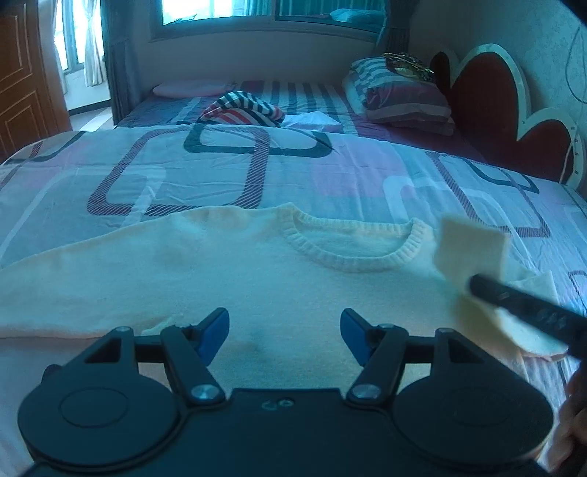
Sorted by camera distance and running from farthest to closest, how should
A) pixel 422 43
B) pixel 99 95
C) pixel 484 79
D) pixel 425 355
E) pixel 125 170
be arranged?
pixel 99 95, pixel 422 43, pixel 484 79, pixel 125 170, pixel 425 355

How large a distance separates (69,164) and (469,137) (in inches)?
67.41

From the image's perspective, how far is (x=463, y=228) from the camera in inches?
8.16

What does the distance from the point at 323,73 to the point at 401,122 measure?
806 millimetres

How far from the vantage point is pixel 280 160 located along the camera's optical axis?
1.325 ft

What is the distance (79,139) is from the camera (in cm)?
44.5

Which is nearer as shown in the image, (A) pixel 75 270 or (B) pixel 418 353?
(B) pixel 418 353

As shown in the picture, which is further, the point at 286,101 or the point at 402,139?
the point at 286,101

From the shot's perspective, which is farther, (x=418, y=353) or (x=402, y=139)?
(x=402, y=139)

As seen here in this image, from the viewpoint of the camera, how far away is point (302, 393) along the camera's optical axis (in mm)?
60

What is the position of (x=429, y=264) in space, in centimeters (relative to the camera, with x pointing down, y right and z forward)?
(1.6, 16.0, 27.9)

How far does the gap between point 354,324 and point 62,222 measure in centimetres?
39.1

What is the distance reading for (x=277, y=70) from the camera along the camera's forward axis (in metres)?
1.603

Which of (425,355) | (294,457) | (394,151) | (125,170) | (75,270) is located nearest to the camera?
(294,457)

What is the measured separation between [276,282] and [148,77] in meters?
2.069

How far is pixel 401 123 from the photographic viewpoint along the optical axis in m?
1.180

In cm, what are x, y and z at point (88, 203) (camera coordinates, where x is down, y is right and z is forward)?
(-6.7, -28.9, 31.5)

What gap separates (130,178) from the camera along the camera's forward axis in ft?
1.175

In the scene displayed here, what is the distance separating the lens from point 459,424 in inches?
1.68

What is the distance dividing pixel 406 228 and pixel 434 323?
12.8cm

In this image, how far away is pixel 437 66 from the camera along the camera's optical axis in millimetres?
1356

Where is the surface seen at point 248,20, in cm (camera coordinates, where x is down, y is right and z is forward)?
(-155.5, -26.5, 135.6)

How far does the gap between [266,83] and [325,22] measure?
2.095 ft
